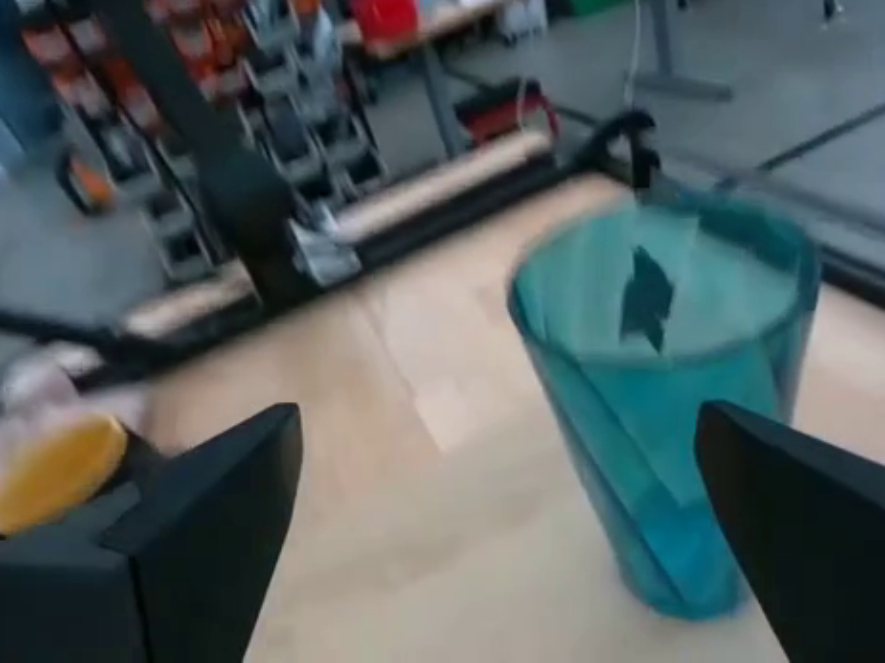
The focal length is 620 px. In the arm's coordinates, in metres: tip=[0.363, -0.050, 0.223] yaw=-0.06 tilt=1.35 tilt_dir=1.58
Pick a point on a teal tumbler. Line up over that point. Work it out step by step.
Teal tumbler: at (663, 395)
Spot straight below the gripper: below the picture
Gap right in the picture ≈ 0.036 m
Gap up in the picture ≈ 0.042 m
Picture right, in the arm's axes = (cos(yaw), sin(yaw)) = (cos(-0.06), sin(-0.06)) = (0.998, -0.060)
Picture up, in the arm's axes = (-sin(yaw), cos(yaw)) = (0.060, 0.998)
Move = gap right * picture right + gap up * picture up = 0.036 * (0.998, -0.060) + 0.042 * (0.060, 0.998) = (0.038, 0.040) m
Goal = tip + move = (0.363, -0.050) + (0.038, 0.040) = (0.401, -0.010) m
Length of the move = sqrt(0.038^2 + 0.040^2) = 0.055 m
Already lined up (within 0.02 m)? 0.055 >= 0.02, so no
